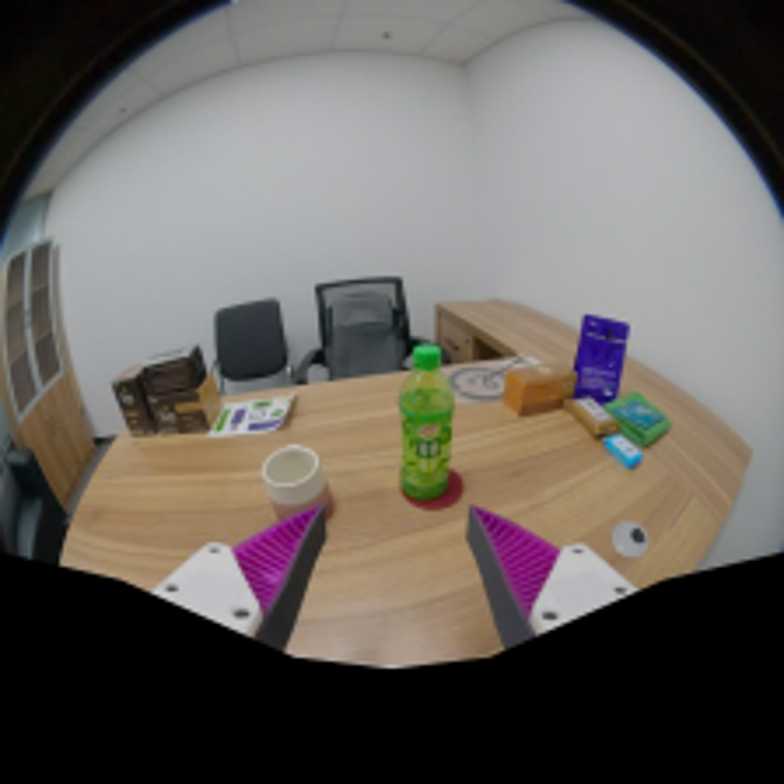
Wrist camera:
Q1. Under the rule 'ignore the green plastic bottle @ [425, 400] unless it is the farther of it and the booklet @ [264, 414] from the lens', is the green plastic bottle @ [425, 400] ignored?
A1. Yes.

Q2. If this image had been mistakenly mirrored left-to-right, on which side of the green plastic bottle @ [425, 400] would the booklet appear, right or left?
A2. Right.

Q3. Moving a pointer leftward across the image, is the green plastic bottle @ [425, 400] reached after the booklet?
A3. No.

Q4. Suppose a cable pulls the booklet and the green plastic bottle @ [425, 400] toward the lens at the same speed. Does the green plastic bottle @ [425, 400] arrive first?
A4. Yes.

